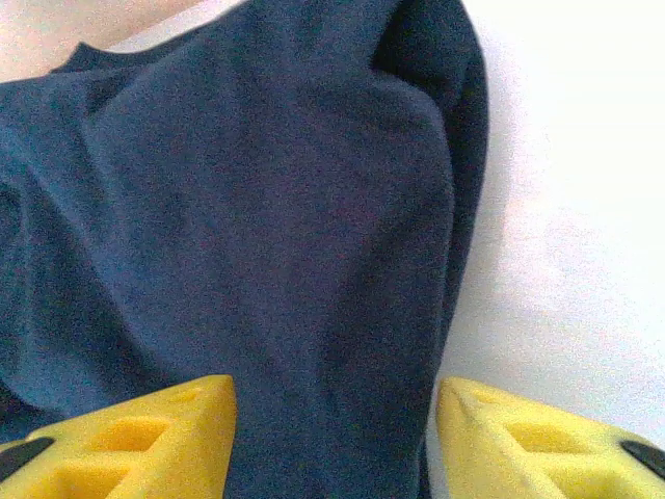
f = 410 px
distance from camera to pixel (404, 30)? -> The camera is 0.110 m from pixel (404, 30).
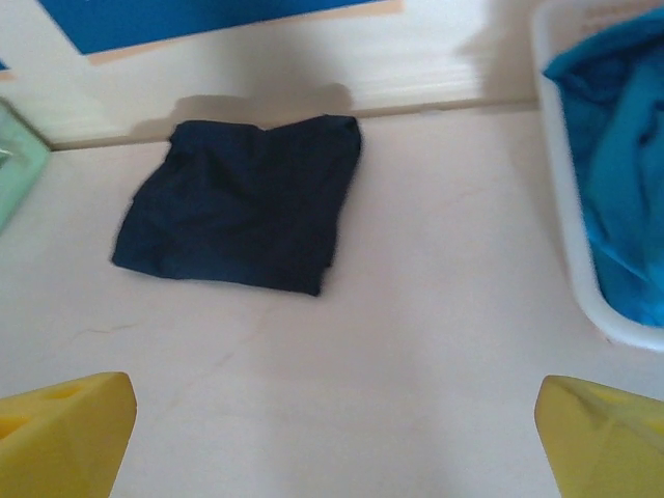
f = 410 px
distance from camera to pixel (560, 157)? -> The camera is 0.291 m from pixel (560, 157).
